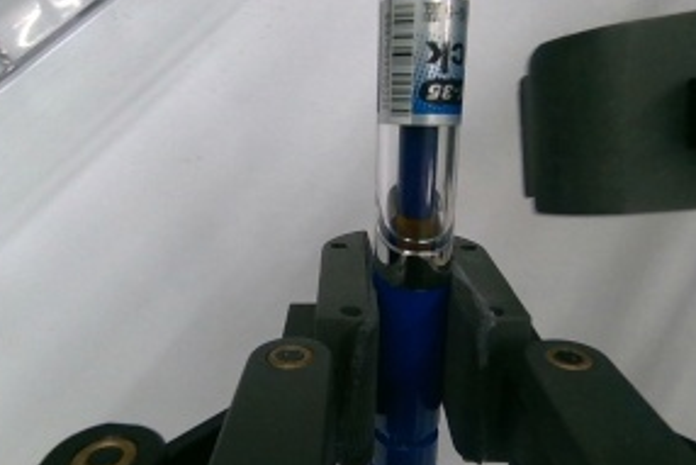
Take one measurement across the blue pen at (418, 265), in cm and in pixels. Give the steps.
Actual size ≈ 1.3 cm
Opposite edges: (375, 264), (446, 267)
Apparent size = sqrt((446 - 375)^2 + (267 - 264)^2) = 71 px
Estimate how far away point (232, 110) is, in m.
0.186
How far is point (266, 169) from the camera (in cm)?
18.2
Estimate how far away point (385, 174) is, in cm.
9.4
